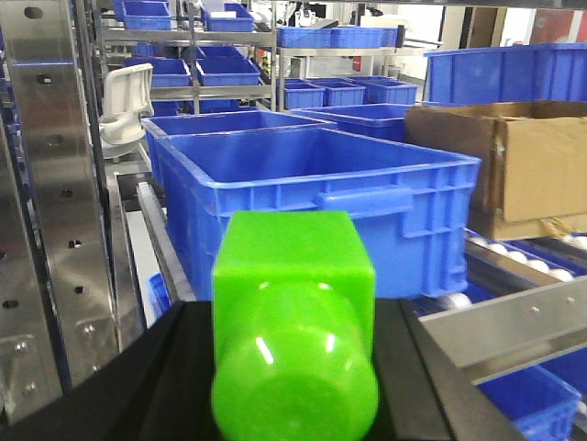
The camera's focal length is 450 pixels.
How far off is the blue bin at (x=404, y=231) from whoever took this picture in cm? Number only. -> 54.1
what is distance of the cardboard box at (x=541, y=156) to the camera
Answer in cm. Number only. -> 63.2
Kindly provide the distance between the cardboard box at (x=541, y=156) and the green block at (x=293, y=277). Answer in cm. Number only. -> 65.3
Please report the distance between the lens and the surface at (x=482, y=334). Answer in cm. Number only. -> 52.4
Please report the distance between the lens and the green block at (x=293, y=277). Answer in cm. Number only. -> 9.0
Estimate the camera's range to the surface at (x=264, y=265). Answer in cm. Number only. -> 9.2
